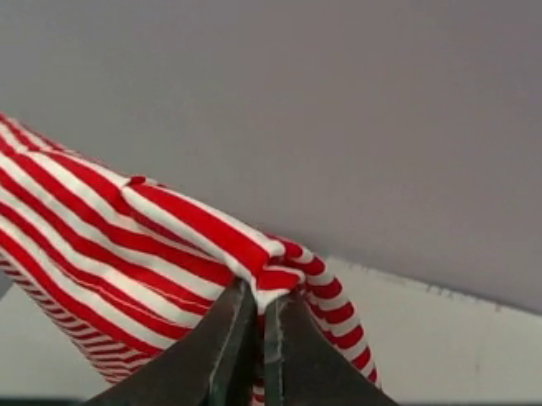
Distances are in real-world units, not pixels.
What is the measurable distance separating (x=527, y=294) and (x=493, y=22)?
0.326 meters

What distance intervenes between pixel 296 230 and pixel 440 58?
35.8 centimetres

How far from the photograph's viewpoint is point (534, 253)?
58.6 centimetres

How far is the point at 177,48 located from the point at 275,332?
1.800ft

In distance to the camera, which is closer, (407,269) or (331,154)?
(331,154)

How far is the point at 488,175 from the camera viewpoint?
0.539m

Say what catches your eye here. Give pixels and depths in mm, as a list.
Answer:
- cloth (61, 212): 198 mm

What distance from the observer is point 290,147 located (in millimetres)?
655

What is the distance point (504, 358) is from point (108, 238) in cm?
52.7

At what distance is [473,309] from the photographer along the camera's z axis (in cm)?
66.3

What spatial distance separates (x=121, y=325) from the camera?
18.2 centimetres

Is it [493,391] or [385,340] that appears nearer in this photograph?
[493,391]

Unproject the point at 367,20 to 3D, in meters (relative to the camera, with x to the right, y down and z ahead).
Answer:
(0.071, -0.134, 0.475)

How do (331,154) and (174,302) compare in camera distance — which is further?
(331,154)

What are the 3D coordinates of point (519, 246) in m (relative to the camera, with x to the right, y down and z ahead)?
(0.231, 0.041, 0.591)

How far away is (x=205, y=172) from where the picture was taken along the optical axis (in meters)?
0.788

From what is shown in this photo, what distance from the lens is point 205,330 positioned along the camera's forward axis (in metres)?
0.105

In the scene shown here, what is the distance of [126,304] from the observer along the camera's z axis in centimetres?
18.3
